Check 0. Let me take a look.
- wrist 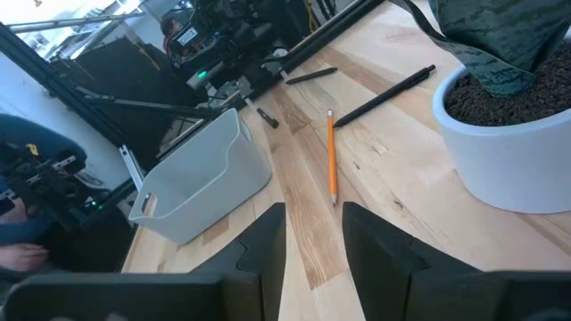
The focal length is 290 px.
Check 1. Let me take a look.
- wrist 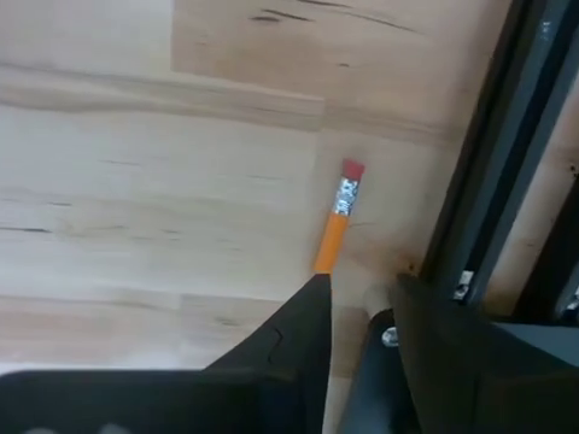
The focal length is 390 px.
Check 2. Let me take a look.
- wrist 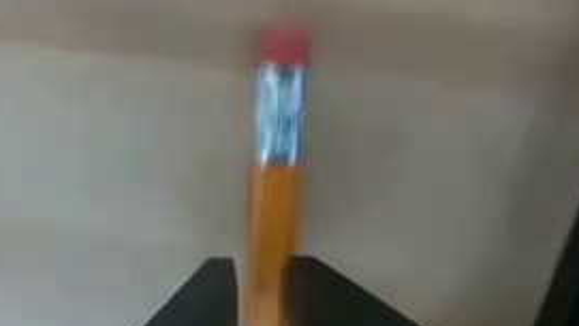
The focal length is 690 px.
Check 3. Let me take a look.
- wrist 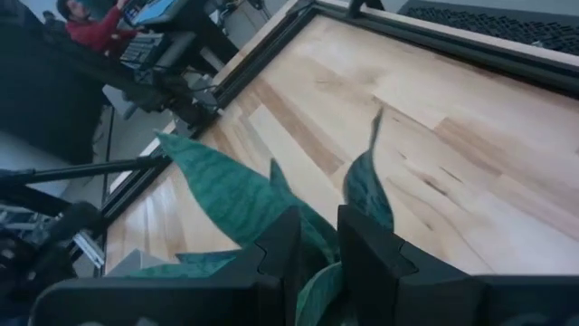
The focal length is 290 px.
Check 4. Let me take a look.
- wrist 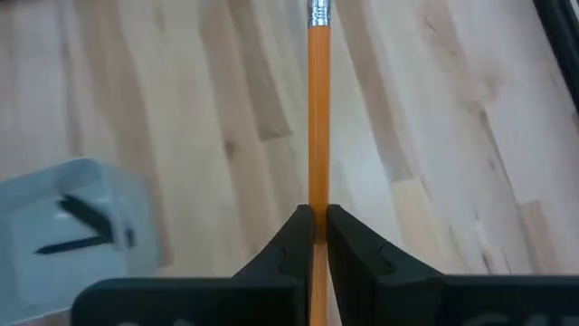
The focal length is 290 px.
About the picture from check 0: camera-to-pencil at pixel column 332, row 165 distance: 34 centimeters.
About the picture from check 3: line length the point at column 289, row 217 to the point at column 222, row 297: 6 centimeters.
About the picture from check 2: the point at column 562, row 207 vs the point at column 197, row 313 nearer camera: The point at column 197, row 313.
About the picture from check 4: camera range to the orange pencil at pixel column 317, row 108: 10 centimeters.
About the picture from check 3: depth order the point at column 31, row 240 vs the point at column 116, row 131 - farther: The point at column 116, row 131.
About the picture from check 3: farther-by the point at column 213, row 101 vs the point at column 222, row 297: 66 centimeters.
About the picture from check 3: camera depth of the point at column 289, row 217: 9 centimeters.
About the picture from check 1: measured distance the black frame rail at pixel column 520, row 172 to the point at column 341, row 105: 7 centimeters.
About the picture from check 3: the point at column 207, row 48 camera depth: 105 centimeters.
